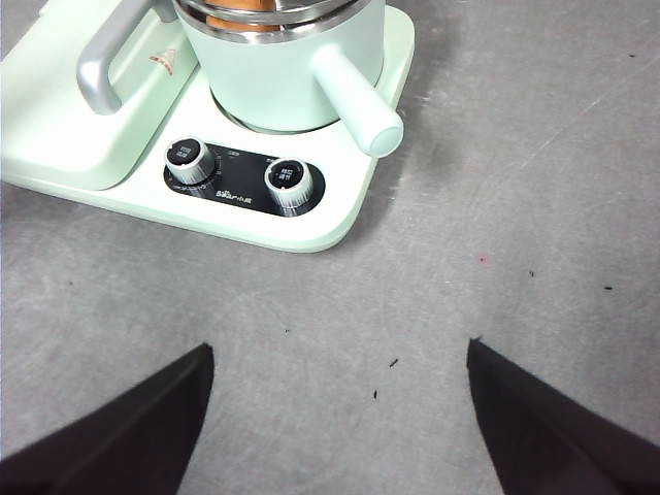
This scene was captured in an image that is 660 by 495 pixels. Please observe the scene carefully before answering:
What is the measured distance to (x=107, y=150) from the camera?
35.3 cm

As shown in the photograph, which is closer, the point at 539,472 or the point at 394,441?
the point at 539,472

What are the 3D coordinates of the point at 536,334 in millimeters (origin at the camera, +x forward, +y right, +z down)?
(332, 141, 63)

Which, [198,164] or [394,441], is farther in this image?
[198,164]

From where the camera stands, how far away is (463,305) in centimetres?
34.9

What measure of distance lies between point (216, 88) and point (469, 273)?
0.241m

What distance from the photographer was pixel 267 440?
32.2cm

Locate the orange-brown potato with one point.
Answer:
(242, 5)

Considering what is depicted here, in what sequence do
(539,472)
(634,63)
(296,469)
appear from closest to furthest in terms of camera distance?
(539,472), (296,469), (634,63)

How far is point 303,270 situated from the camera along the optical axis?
37.9 cm

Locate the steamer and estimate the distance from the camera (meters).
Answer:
(290, 72), 0.317 meters

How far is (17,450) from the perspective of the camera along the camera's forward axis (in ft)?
1.116

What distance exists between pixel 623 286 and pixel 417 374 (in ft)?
0.539

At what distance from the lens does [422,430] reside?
0.313 m

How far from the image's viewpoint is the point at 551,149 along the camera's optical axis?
0.402 meters

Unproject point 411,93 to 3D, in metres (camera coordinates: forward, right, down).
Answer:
(0.451, 0.071, -0.148)

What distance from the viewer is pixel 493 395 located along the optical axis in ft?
0.334

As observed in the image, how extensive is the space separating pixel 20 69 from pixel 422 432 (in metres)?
0.443

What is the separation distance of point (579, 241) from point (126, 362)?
36.2 centimetres
